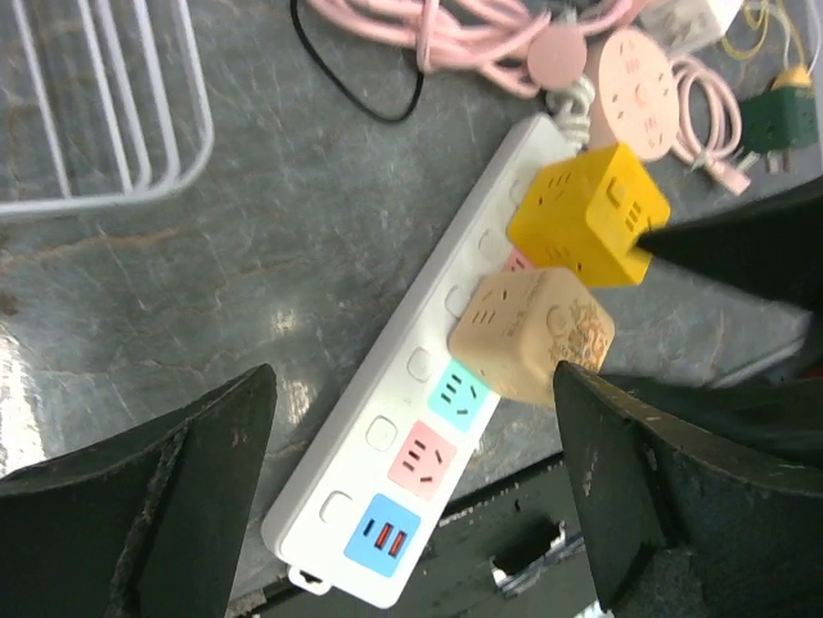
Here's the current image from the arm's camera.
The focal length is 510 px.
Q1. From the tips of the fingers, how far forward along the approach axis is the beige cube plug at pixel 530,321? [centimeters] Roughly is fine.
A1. Approximately 7 cm.

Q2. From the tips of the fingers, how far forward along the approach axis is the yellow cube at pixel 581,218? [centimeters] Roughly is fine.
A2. Approximately 12 cm.

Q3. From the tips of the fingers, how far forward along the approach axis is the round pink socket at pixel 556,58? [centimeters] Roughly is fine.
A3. Approximately 26 cm.

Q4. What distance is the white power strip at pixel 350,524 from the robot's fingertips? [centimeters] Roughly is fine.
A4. Approximately 13 cm.

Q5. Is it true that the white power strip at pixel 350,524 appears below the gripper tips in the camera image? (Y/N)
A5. Y.

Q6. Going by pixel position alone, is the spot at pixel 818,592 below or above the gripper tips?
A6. Below.

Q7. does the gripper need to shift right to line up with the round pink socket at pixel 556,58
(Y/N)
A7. Y.

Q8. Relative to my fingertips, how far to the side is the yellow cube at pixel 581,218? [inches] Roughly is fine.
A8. Right 3 in.

